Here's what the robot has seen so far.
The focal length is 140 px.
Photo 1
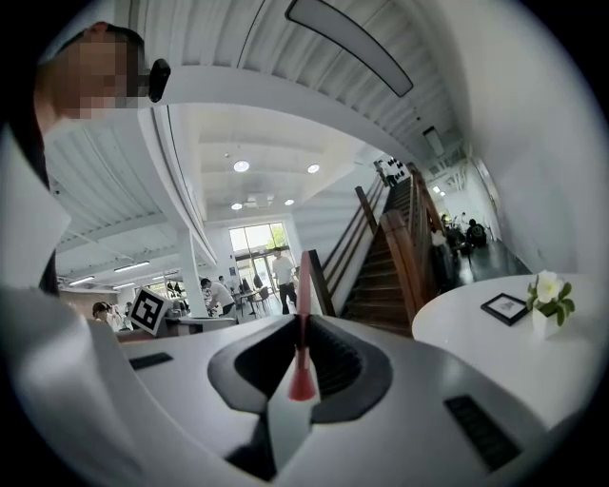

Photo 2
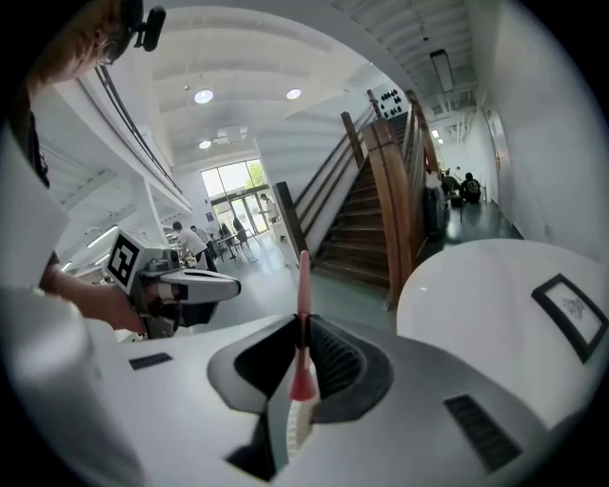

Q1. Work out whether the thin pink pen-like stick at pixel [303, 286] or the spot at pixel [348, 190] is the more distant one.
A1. the spot at pixel [348, 190]

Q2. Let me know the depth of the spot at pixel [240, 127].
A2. 4.70 metres

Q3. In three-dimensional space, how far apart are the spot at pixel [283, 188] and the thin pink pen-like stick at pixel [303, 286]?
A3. 1.80 metres

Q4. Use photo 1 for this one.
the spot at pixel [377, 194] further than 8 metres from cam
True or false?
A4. false

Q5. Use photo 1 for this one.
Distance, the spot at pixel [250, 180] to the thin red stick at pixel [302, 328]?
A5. 6.93 metres

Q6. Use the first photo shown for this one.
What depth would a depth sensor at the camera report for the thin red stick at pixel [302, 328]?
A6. 0.10 metres

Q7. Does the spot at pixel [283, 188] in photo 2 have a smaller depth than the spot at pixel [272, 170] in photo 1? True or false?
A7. true

